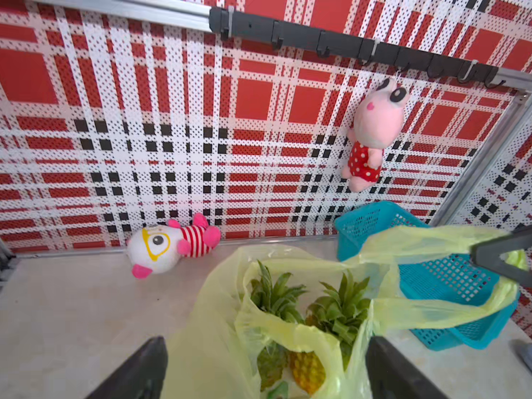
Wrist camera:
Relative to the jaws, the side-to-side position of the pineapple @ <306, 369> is 2.5 inches to the right.
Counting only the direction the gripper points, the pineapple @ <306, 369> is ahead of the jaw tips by 6.7 inches.
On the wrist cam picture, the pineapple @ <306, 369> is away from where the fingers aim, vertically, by 11.1 inches down.
